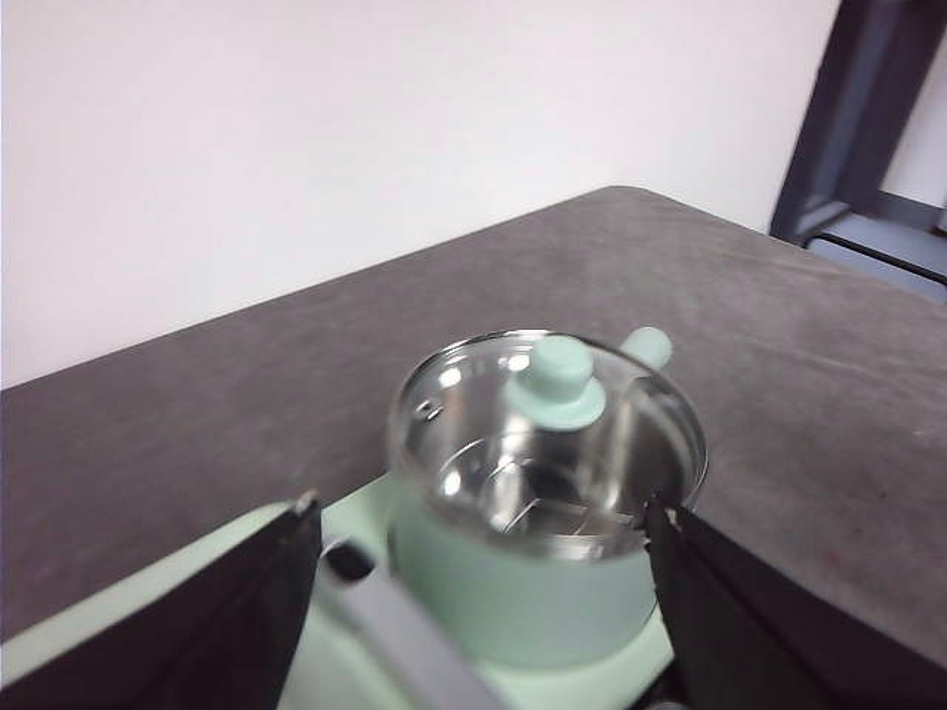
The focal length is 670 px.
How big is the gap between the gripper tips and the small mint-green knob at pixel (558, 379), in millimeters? The gap between the jaw tips and the small mint-green knob at pixel (558, 379) is about 193 mm.
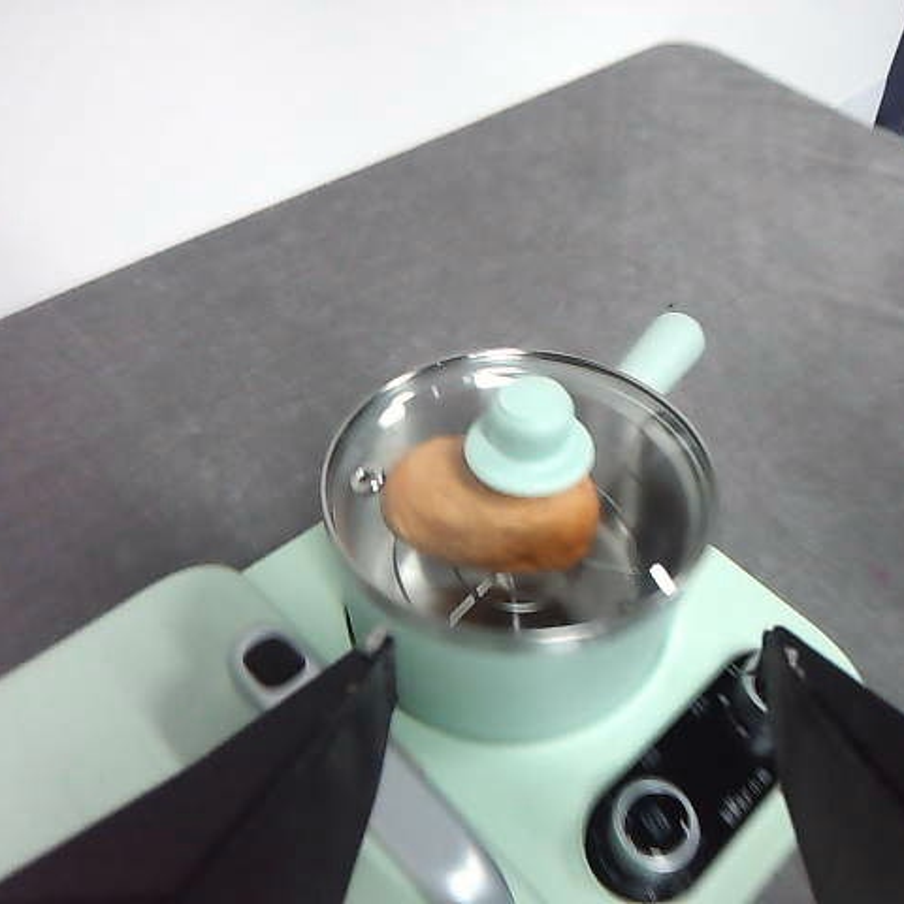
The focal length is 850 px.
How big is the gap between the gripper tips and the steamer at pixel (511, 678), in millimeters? The gap between the jaw tips and the steamer at pixel (511, 678) is about 200 mm.
